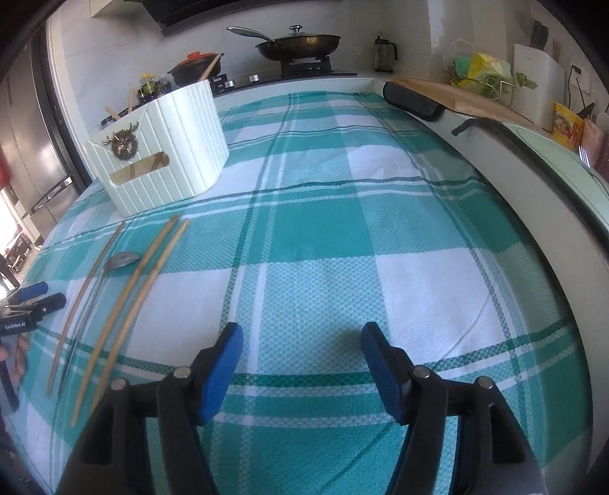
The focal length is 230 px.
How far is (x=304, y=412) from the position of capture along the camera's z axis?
9.8 centimetres

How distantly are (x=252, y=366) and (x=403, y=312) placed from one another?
90 millimetres

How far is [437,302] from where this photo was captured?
0.123 meters

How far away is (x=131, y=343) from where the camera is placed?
0.130 m

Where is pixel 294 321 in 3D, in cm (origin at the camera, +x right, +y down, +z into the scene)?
(-0.4, 3.3, 13.1)

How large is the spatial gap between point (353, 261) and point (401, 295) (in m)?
0.039

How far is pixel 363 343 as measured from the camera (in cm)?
11.0

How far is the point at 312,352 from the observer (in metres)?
0.118

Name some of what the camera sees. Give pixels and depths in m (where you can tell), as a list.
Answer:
- wooden board (457, 95): 0.231 m
- black roll (414, 100): 0.296 m
- wok (301, 42)

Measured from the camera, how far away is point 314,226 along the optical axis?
18.0 centimetres

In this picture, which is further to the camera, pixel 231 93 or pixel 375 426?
pixel 231 93

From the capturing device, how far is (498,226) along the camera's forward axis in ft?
0.494

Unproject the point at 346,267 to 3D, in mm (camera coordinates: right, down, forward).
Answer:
(29, 2, 151)

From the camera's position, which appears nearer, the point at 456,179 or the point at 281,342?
the point at 281,342

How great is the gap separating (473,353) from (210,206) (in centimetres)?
25.1

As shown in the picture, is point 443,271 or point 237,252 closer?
point 443,271

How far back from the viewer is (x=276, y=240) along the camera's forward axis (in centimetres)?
17.5
